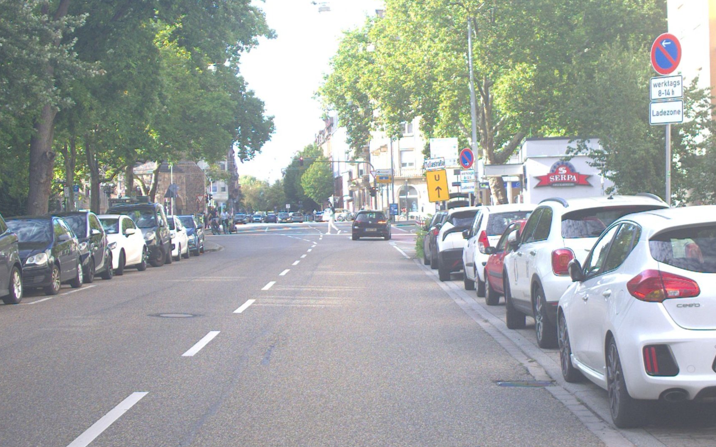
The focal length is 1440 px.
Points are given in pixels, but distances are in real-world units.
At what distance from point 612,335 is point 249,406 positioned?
2.95 metres

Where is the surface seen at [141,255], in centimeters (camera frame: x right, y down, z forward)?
(-528, 79, 3504)

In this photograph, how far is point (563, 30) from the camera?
78116mm

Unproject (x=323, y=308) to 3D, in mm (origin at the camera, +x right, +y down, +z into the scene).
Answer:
(-515, 1268, 21442)

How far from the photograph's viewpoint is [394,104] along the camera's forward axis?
249 feet

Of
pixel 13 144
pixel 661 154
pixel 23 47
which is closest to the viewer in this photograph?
pixel 23 47

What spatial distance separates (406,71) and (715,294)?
67084 mm

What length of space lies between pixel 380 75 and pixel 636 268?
65.6 m

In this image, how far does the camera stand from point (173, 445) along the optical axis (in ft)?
29.8

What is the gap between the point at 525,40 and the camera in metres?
78.6

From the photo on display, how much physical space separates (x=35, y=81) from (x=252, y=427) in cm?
2572

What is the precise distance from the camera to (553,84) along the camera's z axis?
242 ft

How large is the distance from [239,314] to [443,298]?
513 centimetres

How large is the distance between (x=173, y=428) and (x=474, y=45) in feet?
224

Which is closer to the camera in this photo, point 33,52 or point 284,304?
point 284,304

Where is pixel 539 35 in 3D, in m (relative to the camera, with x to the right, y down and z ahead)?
(9.45, -9.69, 74.73)

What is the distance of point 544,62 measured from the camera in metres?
73.7

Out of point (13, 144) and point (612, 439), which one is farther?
point (13, 144)

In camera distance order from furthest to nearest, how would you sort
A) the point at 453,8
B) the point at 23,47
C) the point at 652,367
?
the point at 453,8 > the point at 23,47 > the point at 652,367

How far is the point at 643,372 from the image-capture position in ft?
30.0

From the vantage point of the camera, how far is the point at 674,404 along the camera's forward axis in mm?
9140

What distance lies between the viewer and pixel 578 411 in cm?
1077
